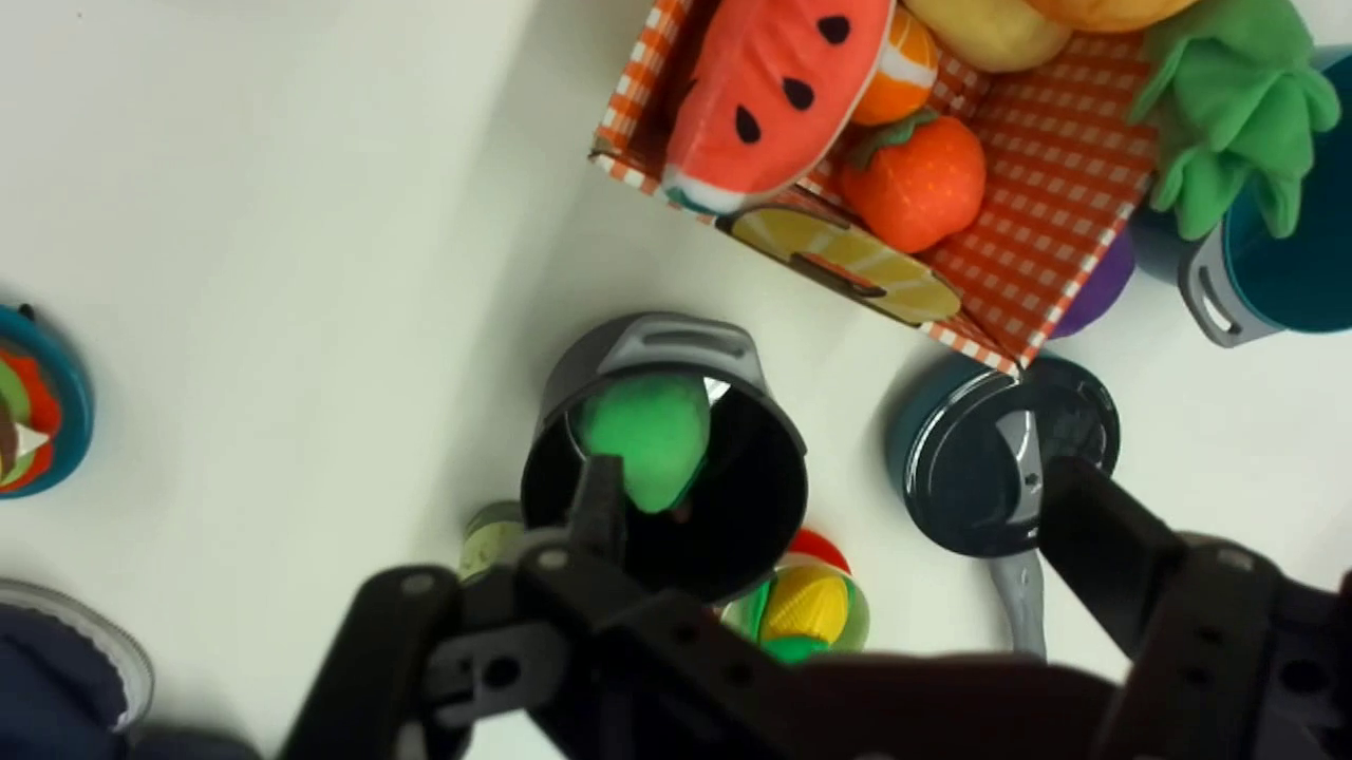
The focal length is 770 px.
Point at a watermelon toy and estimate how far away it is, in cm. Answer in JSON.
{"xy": [768, 102], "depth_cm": 21.9}
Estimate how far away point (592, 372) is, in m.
0.293
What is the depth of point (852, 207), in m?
0.326
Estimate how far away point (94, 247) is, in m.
0.325
